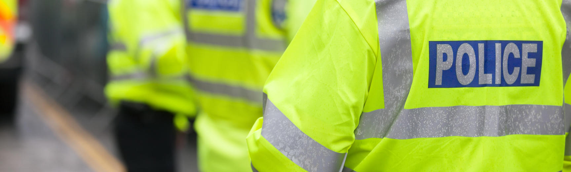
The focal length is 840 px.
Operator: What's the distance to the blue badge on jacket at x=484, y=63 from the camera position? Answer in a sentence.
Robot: The distance from the camera to the blue badge on jacket at x=484, y=63 comes out to 1.44 metres.
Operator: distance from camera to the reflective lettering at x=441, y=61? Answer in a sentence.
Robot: The reflective lettering at x=441, y=61 is at a depth of 1.41 metres.
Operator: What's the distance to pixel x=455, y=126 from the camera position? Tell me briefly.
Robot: The camera sees pixel x=455, y=126 at a depth of 1.45 metres.
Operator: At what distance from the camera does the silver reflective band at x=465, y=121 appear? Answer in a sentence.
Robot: The distance from the camera to the silver reflective band at x=465, y=121 comes out to 1.45 metres.
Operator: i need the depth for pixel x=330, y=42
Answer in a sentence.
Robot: From the viewpoint of this photo, pixel x=330, y=42 is 1.37 metres away.
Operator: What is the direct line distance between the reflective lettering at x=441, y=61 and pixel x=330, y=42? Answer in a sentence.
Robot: Taking depth into account, the reflective lettering at x=441, y=61 and pixel x=330, y=42 are 0.19 metres apart.
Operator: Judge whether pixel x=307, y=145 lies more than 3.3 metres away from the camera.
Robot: nope
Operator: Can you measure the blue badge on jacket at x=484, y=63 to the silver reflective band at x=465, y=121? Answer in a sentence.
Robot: Between the blue badge on jacket at x=484, y=63 and the silver reflective band at x=465, y=121, the distance is 0.11 metres.
